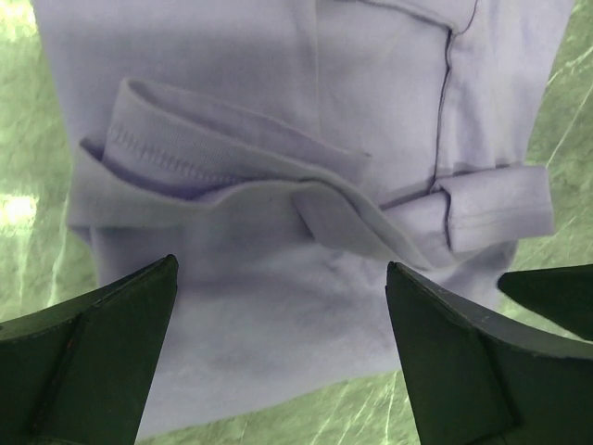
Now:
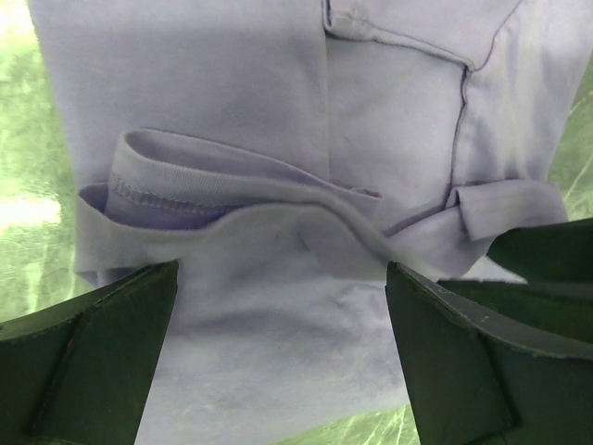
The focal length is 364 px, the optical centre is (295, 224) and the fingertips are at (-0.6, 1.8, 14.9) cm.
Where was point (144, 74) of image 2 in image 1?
[135, 21]
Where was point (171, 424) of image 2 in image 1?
[166, 385]
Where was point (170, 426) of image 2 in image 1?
[165, 387]
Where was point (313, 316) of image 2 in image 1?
[307, 279]
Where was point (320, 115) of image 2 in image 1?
[310, 74]
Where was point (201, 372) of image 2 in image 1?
[196, 333]
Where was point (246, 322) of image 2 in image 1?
[241, 283]
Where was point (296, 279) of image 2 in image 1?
[289, 242]
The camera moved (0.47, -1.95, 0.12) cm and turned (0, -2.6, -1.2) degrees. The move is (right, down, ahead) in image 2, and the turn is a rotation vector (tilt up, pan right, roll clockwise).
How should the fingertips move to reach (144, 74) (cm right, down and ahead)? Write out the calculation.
In image 1: (135, 21)
Lens distortion: small
Without the rotation = (135, 21) rotated by (0, 2.6, 1.2) degrees = (159, 22)
Shift in y = 22 - 74 = -52 px
Pixels from centre = 22 - 224 = -202 px
Depth = (focal length * move down - pixels from centre * move ahead) / shift = (364 * (-1.95) - (-202) * 0.12) / (-52) = (-709.8 - (-24.24)) / (-52) = -685.56 / (-52) = 13.2 cm
Right of the camera = (x - centre x) * depth / focal length = (144 - 295) * 13.2 / 364 = -5.5 cm
Down from the camera = (y - centre y) * depth / focal length = (74 - 224) * 13.2 / 364 = -5.4 cm
From the fingertips = (right, down, depth) - fingertips = (-5.5, -5.4, 13.2) - (-0.6, 1.8, 14.9) = (-4.9, -7.2, -1.7) cm
Between the fingers? no
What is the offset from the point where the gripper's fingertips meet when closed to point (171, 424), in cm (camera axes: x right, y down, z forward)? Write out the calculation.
In image 1: (166, 385)
Lens distortion: small
Without the rotation = (166, 385) rotated by (0, 2.6, 1.2) degrees = (181, 380)
Shift in y = 380 - 424 = -44 px
Pixels from centre = 380 - 224 = 156 px
Depth = (focal length * move down - pixels from centre * move ahead) / shift = (364 * (-1.95) - 156 * 0.12) / (-44) = (-709.8 - 18.72) / (-44) = -728.52 / (-44) = 16.6 cm
Right of the camera = (x - centre x) * depth / focal length = (171 - 295) * 16.6 / 364 = -5.7 cm
Down from the camera = (y - centre y) * depth / focal length = (424 - 224) * 16.6 / 364 = 9.1 cm
From the fingertips = (right, down, depth) - fingertips = (-5.7, 9.1, 16.6) - (-0.6, 1.8, 14.9) = (-5.1, 7.3, 1.7) cm
Between the fingers? no
